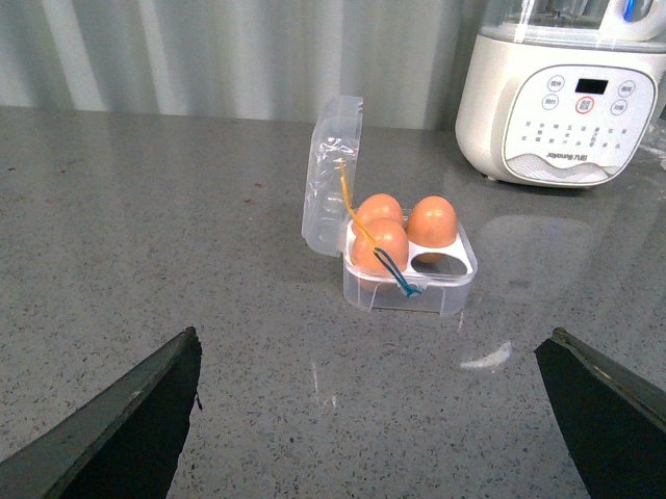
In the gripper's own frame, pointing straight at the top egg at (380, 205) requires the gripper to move down.
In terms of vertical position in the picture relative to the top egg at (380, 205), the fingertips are further down.
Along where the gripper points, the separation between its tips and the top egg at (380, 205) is 9.2in.
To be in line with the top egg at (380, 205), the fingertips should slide 1.2in right.
